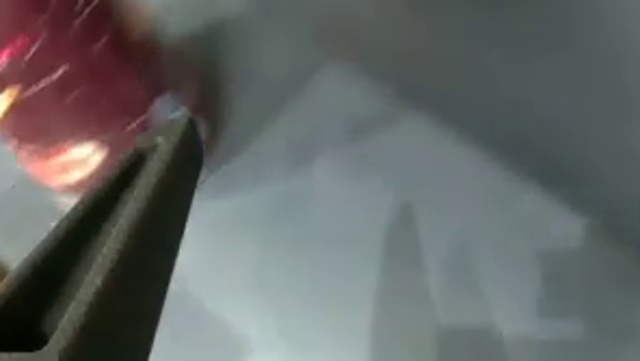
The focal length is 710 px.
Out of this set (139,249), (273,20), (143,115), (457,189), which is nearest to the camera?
(139,249)

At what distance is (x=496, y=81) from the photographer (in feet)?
0.96

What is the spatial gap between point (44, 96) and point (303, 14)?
14.5 centimetres

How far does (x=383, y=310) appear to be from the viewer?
0.859 ft

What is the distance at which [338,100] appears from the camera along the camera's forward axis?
0.986 ft

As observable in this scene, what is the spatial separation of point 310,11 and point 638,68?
0.15 metres

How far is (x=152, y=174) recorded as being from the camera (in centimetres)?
10.7

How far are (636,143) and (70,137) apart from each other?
20.8 centimetres

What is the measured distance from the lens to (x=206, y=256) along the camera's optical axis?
0.28 meters

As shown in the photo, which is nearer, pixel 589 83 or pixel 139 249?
pixel 139 249

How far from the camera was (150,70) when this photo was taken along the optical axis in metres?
0.23

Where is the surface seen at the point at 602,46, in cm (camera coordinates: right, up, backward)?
(12.3, 5.9, -29.3)

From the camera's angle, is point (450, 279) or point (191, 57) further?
point (191, 57)

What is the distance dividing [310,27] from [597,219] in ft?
0.49

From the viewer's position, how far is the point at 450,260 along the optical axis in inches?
10.46

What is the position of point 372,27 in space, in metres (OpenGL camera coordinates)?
(0.024, 0.068, -0.313)

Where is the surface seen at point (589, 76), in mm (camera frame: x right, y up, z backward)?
(115, 44, -288)

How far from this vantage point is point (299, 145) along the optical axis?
294 mm

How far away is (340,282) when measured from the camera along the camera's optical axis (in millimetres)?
268

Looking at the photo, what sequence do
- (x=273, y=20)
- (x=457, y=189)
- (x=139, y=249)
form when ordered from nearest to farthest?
(x=139, y=249), (x=457, y=189), (x=273, y=20)

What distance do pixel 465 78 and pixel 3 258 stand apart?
0.20 m

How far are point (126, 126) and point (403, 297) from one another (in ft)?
0.37
